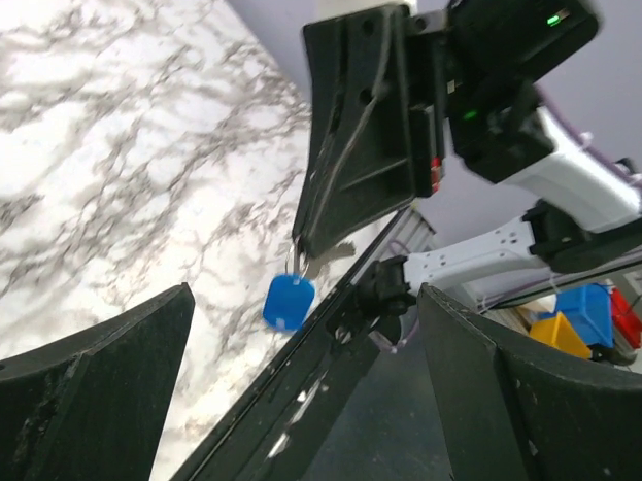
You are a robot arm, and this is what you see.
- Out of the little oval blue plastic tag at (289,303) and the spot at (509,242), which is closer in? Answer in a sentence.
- It looks like the little oval blue plastic tag at (289,303) is nearer.
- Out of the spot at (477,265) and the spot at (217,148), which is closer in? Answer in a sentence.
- It looks like the spot at (477,265) is nearer.
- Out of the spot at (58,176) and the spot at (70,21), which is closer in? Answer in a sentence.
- It looks like the spot at (58,176) is nearer.
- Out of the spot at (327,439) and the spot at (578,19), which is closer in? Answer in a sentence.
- It looks like the spot at (578,19) is nearer.
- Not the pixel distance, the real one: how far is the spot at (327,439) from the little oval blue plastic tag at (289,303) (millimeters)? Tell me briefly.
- Around 509 millimetres.
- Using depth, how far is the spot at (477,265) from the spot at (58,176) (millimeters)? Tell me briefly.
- Best guess: 590 millimetres.
